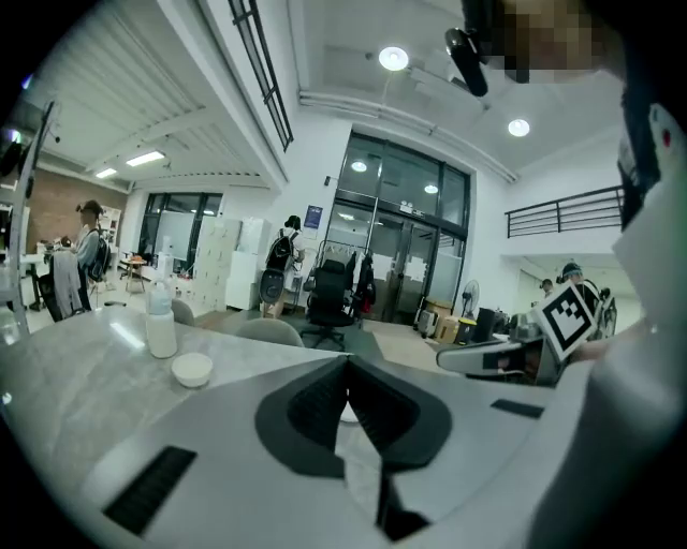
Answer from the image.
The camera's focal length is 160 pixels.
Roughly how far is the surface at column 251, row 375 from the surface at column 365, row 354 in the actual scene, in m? 1.86m
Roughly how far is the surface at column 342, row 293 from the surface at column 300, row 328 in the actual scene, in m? 0.85m
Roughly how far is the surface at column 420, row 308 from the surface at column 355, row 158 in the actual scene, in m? 3.74m
